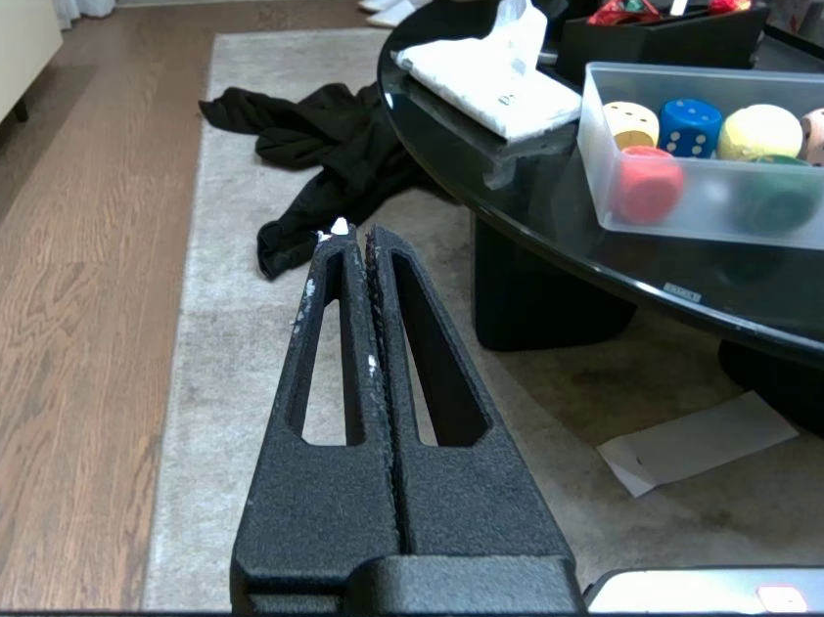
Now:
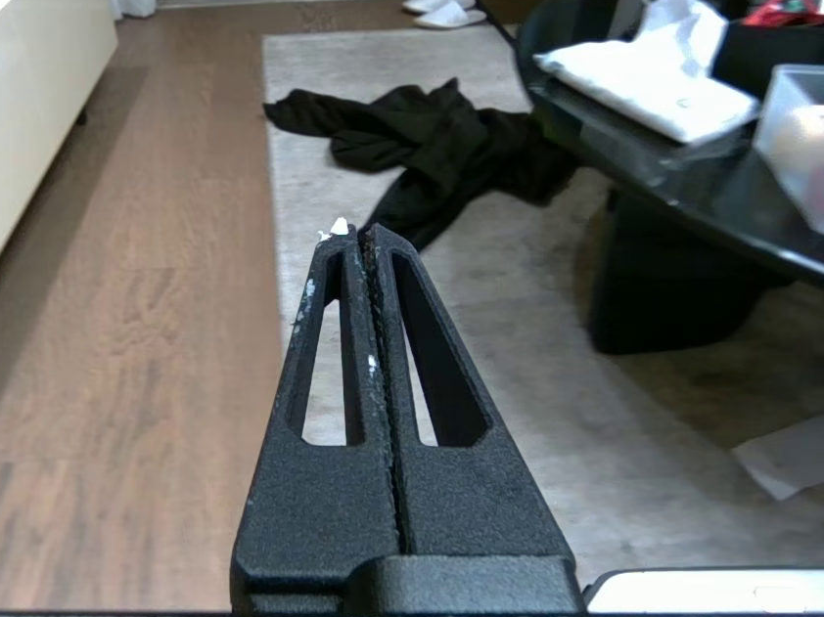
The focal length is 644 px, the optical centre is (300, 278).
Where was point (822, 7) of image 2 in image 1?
[673, 6]
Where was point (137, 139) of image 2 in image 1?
[73, 136]
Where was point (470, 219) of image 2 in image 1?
[383, 216]
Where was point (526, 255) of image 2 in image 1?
[432, 252]
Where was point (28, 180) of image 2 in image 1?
out of view
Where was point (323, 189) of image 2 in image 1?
[244, 186]
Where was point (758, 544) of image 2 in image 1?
[607, 539]
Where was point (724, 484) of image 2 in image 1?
[586, 480]
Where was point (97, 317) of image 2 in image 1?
[2, 309]
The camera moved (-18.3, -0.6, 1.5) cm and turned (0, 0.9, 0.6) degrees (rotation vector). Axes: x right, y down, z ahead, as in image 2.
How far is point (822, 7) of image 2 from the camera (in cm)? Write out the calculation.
In image 1: (673, 6)
Lens distortion: too large to triangulate
Depth by eye ≈ 72.2 cm
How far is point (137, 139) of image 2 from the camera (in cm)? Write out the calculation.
In image 1: (73, 136)
Lens distortion: small
With the camera's turn undone = (73, 136) rotated by (0, -0.9, -0.6) degrees = (60, 138)
Parallax in x = 60 − 137 = -77 px
Pixels from centre = 60 − 300 = -240 px
Depth = (focal length × move right − pixels from centre × move ahead) ÷ parallax = (644 × (-18.3) − (-240) × 1.5) ÷ (-77) = (-11785.2 − (-360)) ÷ (-77) = -11425.2 ÷ (-77) = 148.4 cm
